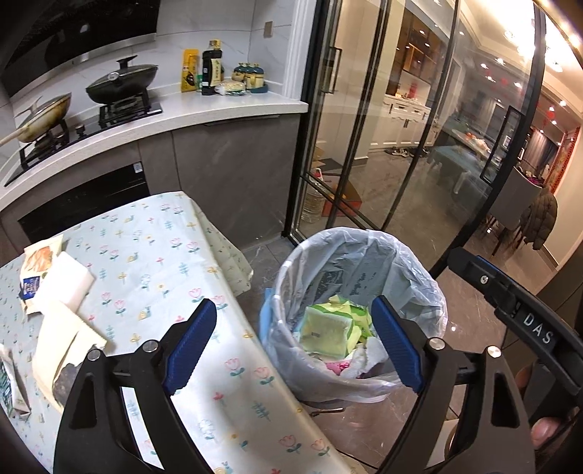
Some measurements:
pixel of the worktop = (152, 262)
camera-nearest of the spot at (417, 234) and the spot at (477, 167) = The spot at (477, 167).
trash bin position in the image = (412, 277)
